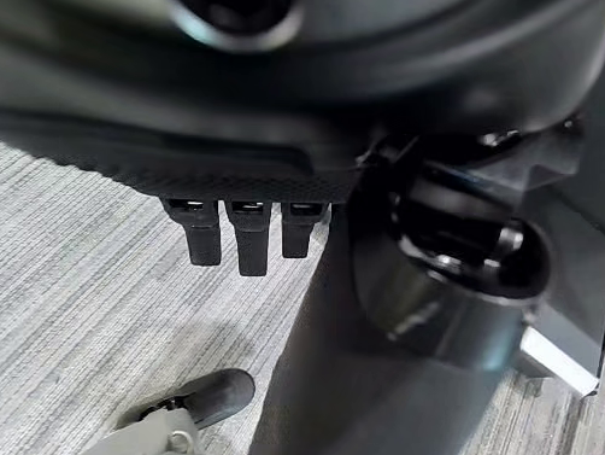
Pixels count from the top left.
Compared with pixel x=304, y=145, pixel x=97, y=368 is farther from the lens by 487 mm.
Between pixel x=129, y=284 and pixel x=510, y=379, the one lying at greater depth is pixel x=510, y=379.
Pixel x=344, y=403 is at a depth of 76 mm.
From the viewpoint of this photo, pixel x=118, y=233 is 616 mm away.
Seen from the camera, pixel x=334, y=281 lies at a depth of 80 mm.
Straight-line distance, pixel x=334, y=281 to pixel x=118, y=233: 622 mm.
